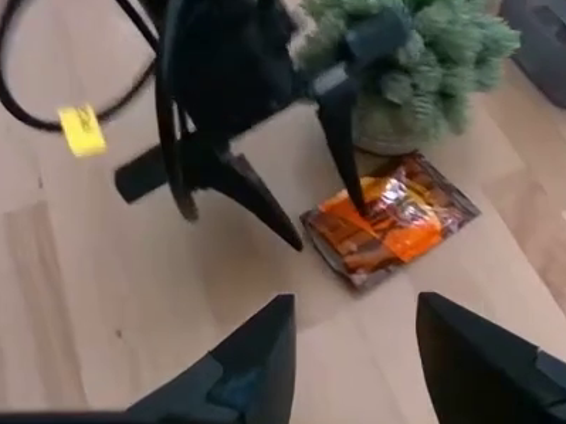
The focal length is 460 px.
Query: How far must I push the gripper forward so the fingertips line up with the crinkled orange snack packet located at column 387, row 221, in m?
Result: 0.231 m
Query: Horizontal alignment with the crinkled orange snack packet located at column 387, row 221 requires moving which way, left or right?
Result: right
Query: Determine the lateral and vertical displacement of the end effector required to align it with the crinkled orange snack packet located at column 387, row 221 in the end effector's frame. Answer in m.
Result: right: 0.043 m / down: 0.050 m
